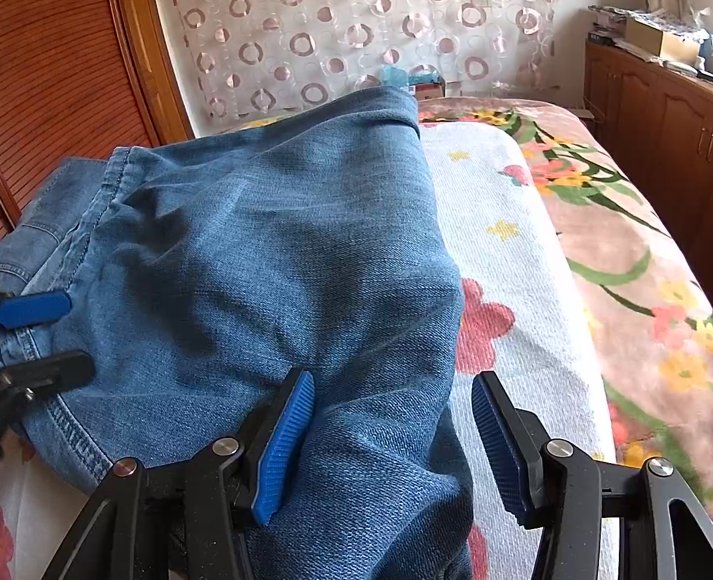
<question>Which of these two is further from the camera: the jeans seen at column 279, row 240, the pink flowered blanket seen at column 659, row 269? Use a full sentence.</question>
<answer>Given the jeans seen at column 279, row 240 and the pink flowered blanket seen at column 659, row 269, the farther one from the lens is the pink flowered blanket.</answer>
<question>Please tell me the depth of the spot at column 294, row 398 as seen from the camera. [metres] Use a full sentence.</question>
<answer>The depth of the spot at column 294, row 398 is 0.104 m.</answer>
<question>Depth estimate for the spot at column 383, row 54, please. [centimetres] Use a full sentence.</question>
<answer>From where the picture was taken, the spot at column 383, row 54 is about 173.3 cm away.</answer>
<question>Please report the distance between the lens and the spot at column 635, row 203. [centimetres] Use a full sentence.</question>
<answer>From where the picture was taken, the spot at column 635, row 203 is about 64.8 cm away.</answer>
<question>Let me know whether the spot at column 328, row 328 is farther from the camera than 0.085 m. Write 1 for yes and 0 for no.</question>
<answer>1</answer>
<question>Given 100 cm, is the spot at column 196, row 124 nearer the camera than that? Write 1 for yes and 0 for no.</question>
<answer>0</answer>
